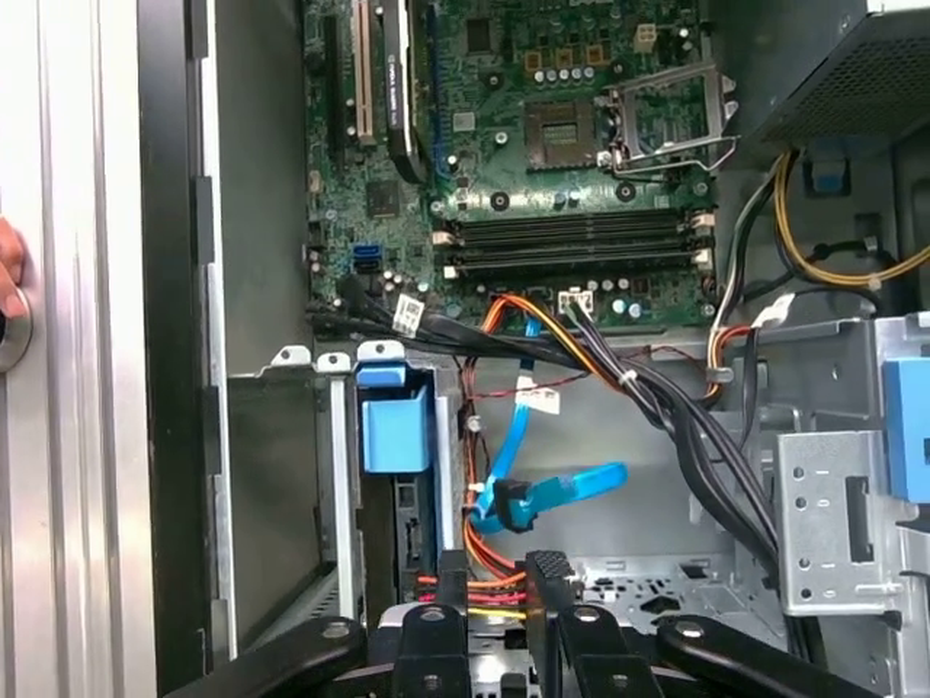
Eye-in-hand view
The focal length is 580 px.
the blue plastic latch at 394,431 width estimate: 0.9 in.
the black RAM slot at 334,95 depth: 14.1 in.
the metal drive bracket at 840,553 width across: 1.5 in.
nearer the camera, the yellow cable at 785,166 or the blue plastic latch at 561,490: The blue plastic latch.
